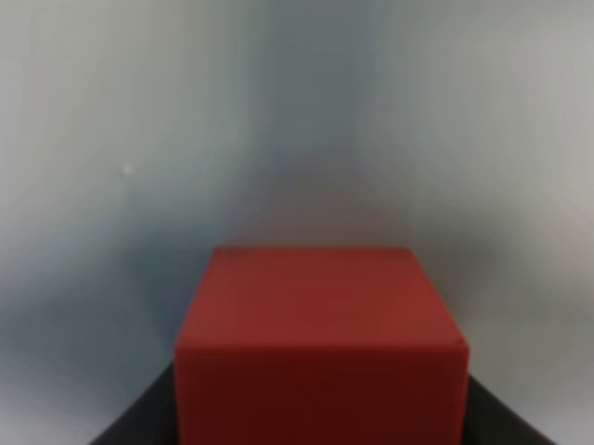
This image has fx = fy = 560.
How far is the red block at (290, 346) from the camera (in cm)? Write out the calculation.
Physical size ≈ 4.3 cm
Opposite edges: (176, 346), (467, 346)
Size in pixels = 467 - 176 = 291 px
Distance from the camera = focal length * physical size / size in pixels = 560 * 4.3 / 291 = 8.3 cm
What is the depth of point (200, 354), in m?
0.083
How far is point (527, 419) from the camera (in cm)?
13.7
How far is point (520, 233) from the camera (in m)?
0.123
